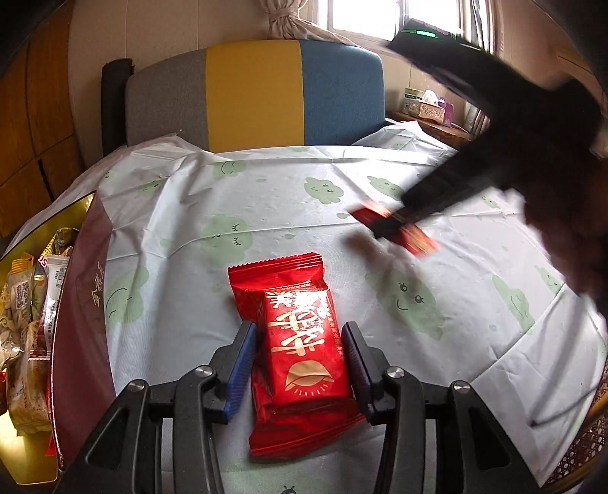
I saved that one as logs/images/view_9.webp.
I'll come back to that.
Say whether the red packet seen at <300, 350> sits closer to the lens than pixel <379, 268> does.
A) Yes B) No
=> A
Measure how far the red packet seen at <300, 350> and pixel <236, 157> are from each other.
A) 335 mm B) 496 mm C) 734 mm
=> A
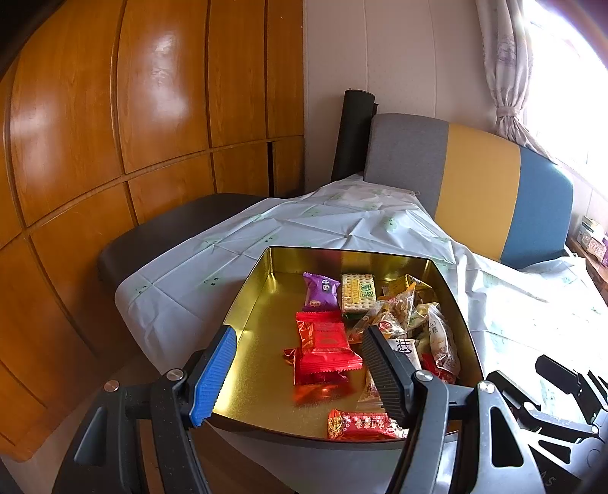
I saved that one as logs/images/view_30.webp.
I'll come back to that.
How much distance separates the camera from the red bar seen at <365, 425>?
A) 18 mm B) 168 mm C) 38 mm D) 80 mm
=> B
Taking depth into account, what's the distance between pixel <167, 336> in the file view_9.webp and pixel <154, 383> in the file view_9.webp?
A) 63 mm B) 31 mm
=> B
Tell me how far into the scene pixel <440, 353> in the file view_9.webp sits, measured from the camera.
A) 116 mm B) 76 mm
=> A
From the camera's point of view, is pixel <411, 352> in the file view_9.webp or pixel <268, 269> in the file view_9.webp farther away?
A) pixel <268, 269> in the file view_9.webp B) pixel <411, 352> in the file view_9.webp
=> A
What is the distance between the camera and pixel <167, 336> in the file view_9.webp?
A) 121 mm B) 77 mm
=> A
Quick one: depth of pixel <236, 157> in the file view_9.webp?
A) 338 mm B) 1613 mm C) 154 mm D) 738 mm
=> A
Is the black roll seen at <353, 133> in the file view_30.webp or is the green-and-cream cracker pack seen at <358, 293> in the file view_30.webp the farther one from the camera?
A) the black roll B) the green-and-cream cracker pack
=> A
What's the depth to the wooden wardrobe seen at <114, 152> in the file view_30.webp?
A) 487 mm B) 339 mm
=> A
